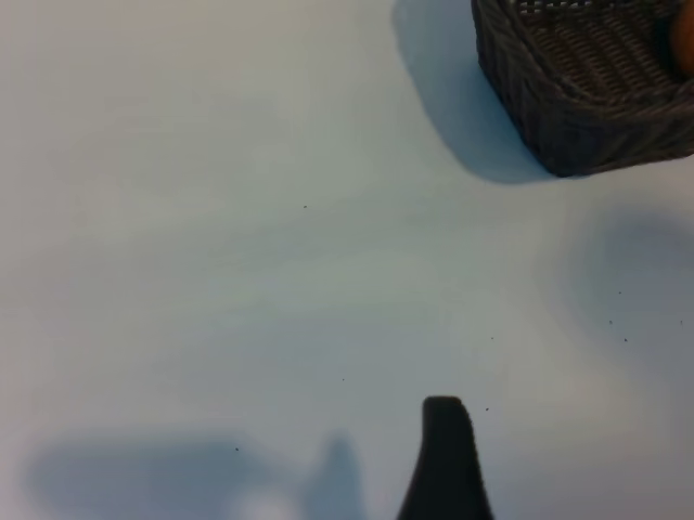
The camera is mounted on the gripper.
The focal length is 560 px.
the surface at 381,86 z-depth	47.5 centimeters
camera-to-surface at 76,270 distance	37.9 centimeters
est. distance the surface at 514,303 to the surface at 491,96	19.1 centimeters
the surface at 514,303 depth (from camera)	36.7 centimeters
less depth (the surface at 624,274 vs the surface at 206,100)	the surface at 624,274
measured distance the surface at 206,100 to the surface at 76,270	17.4 centimeters
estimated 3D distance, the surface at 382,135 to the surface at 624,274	20.3 centimeters
